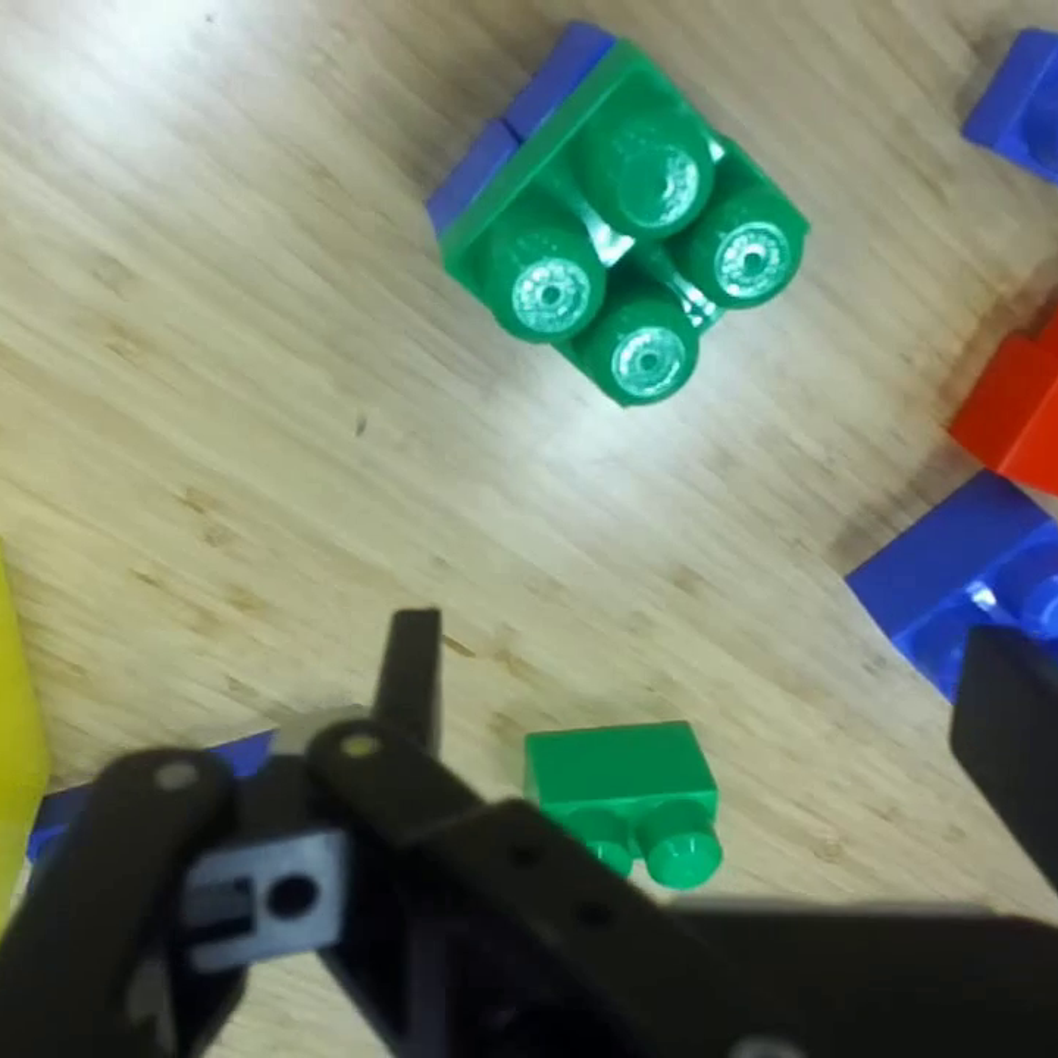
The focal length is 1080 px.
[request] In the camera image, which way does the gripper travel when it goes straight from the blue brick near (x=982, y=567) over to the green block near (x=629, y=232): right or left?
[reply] left
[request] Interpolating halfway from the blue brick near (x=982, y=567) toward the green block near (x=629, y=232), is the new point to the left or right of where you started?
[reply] left
